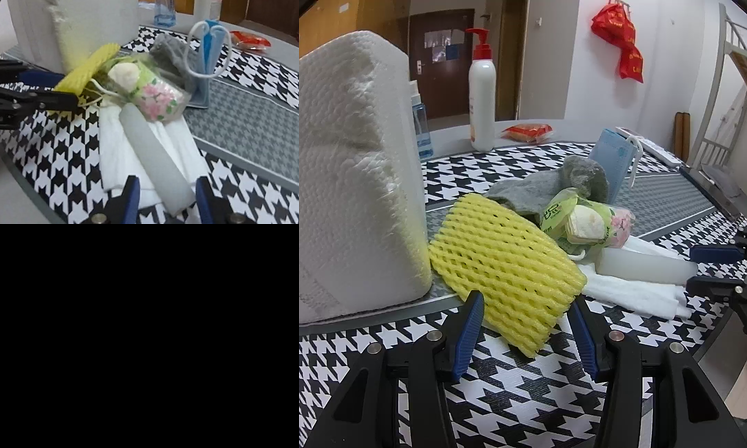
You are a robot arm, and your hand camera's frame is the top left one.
> gripper aperture needed for the pale foam strip located at (153, 149)?
Approximately 21 mm
> Estimate, in the real 3D scene, the distance from the pale foam strip located at (153, 149) to the flowered tissue pack located at (157, 98).
Approximately 44 mm
> What's the as-the-crow-flies distance from the spray bottle located at (165, 4) to the houndstooth table mat located at (279, 136)?
Approximately 349 mm
> Can you tell how far the flowered tissue pack located at (157, 98) is from the camera?
Approximately 164 mm
